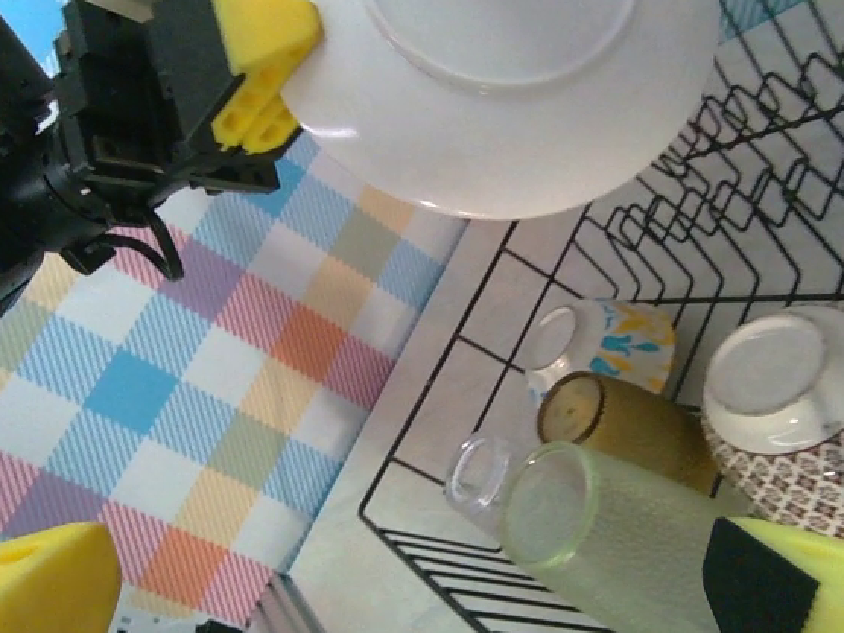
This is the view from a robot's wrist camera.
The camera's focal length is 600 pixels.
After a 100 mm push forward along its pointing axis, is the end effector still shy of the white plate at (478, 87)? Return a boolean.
True
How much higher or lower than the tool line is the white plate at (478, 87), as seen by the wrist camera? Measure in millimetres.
Up by 55 mm
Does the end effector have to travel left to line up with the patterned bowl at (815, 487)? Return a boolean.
False
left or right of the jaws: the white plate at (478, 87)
Right
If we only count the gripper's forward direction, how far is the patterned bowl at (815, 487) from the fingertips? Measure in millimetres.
Roughly 121 mm
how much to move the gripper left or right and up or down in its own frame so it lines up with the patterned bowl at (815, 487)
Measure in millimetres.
Right by 167 mm and down by 94 mm
